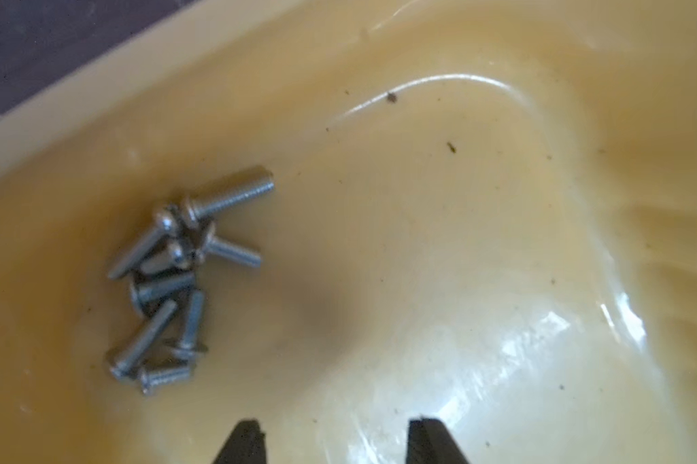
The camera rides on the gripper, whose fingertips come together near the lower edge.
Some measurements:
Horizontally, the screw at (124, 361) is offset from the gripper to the left.
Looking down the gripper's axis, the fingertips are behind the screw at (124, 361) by 2.7 centimeters.
